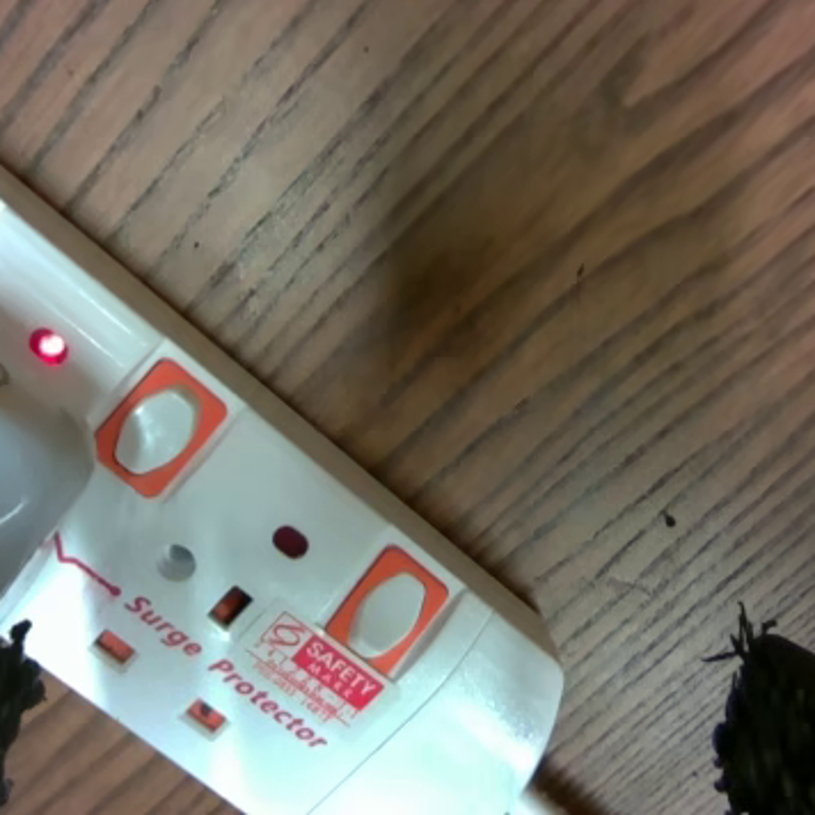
**What lateral correction lines the TCP up with the small red light at pixel [49, 344]?**
left 6 cm

**how much do we shift the wrist sideways to center the fingers on the white socket strip**
left 2 cm

**Along the approach vector, what's the offset from the TCP to the white socket strip?**
4 cm

**Does the TCP fall short of the small red light at pixel [49, 344] after 2.5 cm along its heading? True or false?**
true

